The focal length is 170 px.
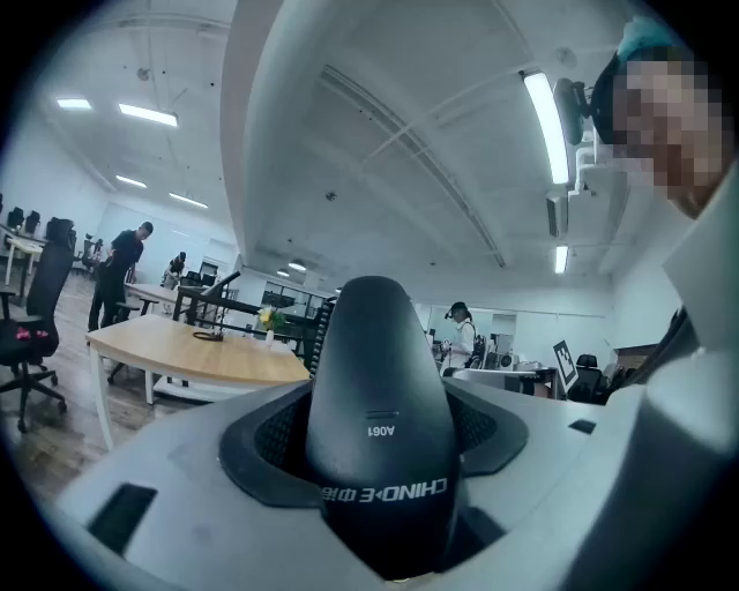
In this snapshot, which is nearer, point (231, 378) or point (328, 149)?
point (231, 378)

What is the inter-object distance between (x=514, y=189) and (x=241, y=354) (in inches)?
149.89

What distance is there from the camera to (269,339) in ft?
4.16

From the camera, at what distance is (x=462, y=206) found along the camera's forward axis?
2673 mm

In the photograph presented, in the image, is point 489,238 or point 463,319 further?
point 489,238

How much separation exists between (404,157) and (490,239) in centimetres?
263.5

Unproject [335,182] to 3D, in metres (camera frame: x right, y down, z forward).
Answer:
(-0.670, -2.083, 2.880)

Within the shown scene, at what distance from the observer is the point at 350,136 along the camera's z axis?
6.452 feet

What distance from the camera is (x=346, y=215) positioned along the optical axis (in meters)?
3.74

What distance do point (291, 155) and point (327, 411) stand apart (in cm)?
354.0

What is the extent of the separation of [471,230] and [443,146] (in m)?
2.09

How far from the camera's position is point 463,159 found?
1.86 meters

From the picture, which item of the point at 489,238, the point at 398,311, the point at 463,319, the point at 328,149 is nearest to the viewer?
the point at 398,311

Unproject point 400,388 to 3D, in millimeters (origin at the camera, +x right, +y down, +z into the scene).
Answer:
(15, 48, 82)

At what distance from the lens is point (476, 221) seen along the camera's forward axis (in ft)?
9.62

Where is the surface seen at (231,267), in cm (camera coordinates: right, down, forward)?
(-442.6, -87.2, 461.3)

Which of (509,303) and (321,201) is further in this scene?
(509,303)

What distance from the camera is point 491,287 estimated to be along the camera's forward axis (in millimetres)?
4595

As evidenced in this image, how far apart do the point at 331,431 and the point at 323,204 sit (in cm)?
409.9

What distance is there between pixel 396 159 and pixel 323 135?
1.14 m

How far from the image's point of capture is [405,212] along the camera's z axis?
3.35 meters

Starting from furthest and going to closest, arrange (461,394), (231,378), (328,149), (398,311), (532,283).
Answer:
(532,283), (328,149), (231,378), (398,311), (461,394)

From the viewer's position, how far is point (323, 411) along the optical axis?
7.6 cm
